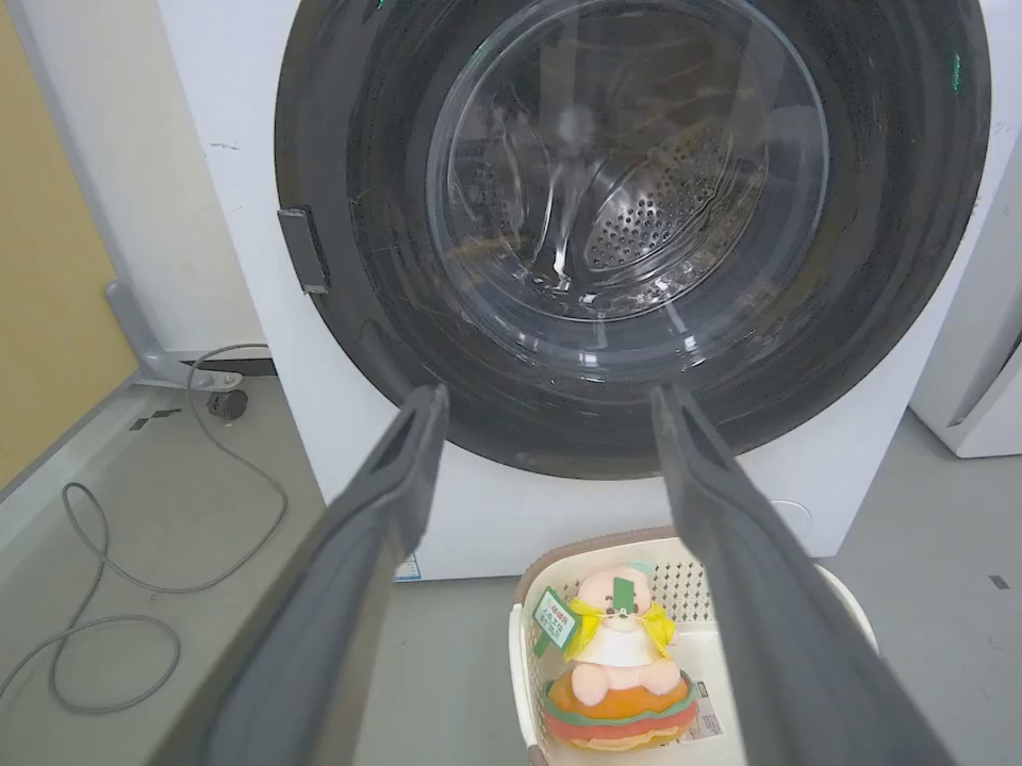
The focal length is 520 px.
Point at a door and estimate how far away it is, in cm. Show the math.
Pixel: (874, 213)
Opposite edges: (310, 240), (957, 240)
Span in the image = 957 - 310 = 647 px
Physical span ≈ 46.8 cm
Distance from the camera = focal length * physical span / span in the image = 520 * 46.8 / 647 = 37.6 cm
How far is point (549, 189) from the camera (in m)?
0.421
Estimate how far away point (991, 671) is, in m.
0.553
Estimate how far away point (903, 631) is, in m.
0.597
